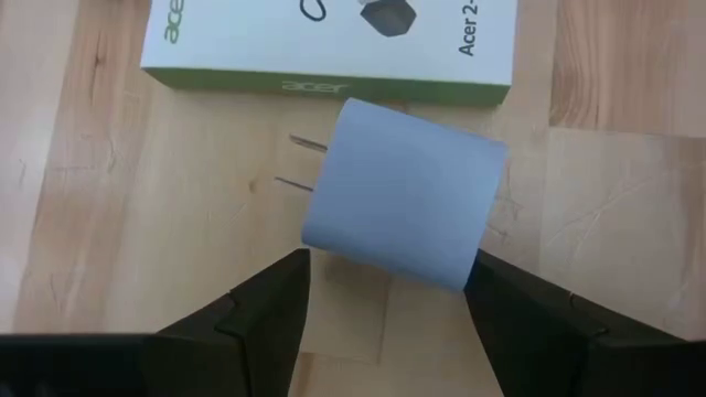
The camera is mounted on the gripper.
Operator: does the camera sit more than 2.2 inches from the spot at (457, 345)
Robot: Yes.
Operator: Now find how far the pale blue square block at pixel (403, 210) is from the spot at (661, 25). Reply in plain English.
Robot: approx 3.9 inches
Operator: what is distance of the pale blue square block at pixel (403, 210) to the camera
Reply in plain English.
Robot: Roughly 3.4 inches from the viewpoint.
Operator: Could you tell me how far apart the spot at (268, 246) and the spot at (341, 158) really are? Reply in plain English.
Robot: About 1.8 inches apart.
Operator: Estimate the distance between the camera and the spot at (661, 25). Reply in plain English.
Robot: Maybe 4.1 inches.
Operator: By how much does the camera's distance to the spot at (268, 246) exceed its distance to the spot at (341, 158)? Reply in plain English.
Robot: by 1.1 inches
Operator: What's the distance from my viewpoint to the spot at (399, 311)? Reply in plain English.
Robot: The spot at (399, 311) sits about 4.2 inches away.
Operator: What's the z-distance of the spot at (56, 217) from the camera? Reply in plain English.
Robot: Maybe 5.0 inches.
